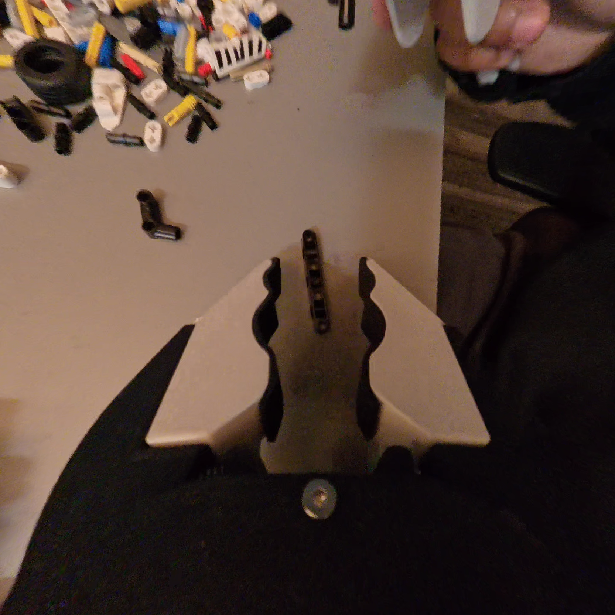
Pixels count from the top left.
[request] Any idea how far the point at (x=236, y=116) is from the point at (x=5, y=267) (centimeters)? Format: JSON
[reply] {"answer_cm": 13.7}
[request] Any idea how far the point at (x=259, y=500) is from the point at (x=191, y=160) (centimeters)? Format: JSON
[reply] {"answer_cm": 17.0}
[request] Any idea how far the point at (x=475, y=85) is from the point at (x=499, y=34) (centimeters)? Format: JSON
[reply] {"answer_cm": 4.2}
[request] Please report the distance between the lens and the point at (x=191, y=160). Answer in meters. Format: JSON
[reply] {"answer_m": 0.165}
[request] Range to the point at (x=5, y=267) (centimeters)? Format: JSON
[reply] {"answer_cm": 14.3}
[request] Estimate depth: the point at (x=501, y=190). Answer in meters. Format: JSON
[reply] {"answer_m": 1.051}
